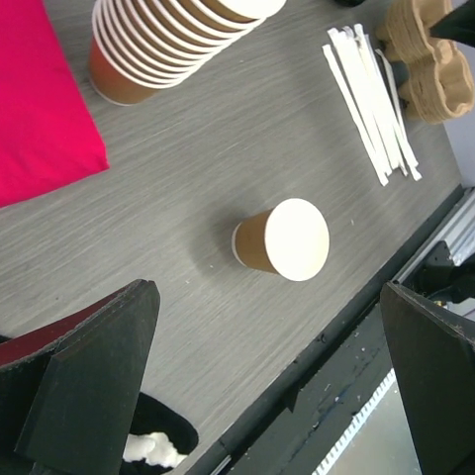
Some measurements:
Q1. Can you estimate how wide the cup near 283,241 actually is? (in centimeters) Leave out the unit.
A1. 10.8

